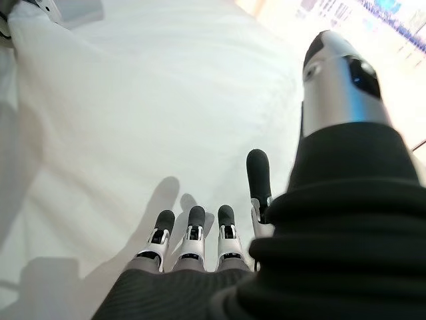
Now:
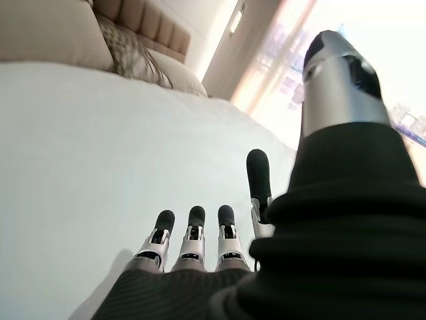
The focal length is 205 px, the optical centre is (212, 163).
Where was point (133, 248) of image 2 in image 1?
[144, 73]
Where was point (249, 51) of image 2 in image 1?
out of view
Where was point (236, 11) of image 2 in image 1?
out of view
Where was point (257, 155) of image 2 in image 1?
on the gripper
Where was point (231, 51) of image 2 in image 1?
out of view
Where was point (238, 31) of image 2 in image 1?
out of view
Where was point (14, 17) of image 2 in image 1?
out of view
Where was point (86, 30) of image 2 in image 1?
out of view
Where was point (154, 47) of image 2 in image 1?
out of view
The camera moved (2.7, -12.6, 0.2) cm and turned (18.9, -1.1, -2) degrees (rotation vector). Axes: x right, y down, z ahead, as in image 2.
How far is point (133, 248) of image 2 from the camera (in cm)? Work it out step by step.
Match in image 1: (144, 73)
Lens distortion: small
Corrected for the turn = (144, 73) rotated by (-18.9, 1.1, 2) degrees = (156, 144)
Parallax in y = 144 − 248 = -104 px
Pixels from centre = 144 − 163 = -19 px
Depth = (focal length × move down − pixels from centre × move ahead) ÷ parallax = (205 × (-12.6) − (-19) × 0.2) ÷ (-104) = (-2583 − (-3.8)) ÷ (-104) = -2579.2 ÷ (-104) = 24.8 cm
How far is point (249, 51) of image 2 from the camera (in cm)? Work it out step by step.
Match in image 1: out of view, so can't triangulate
Estimated depth ≈ 290.5 cm
